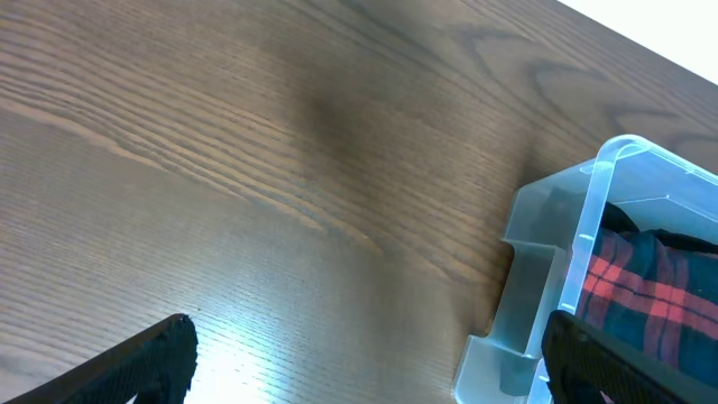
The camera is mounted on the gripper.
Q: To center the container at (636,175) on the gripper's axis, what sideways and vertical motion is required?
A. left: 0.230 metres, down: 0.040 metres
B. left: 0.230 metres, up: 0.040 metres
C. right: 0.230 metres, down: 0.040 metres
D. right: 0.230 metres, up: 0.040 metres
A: C
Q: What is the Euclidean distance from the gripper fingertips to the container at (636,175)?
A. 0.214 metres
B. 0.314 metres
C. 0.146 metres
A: B
